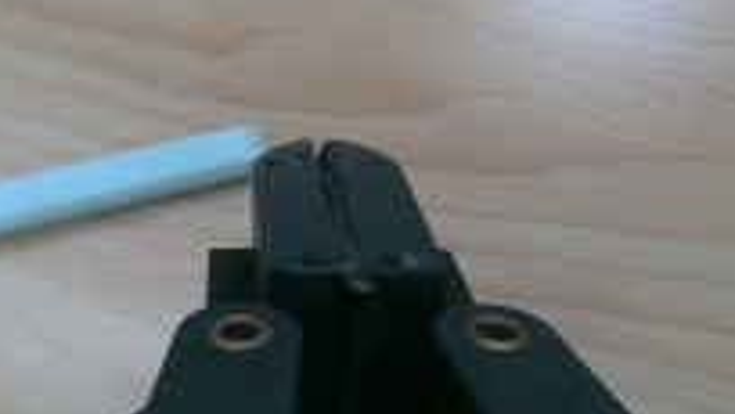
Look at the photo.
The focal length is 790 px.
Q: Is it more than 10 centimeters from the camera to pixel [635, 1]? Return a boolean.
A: true
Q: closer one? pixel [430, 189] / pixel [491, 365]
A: Closer: pixel [491, 365]
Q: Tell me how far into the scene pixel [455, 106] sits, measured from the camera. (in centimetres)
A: Its depth is about 19.6 centimeters.
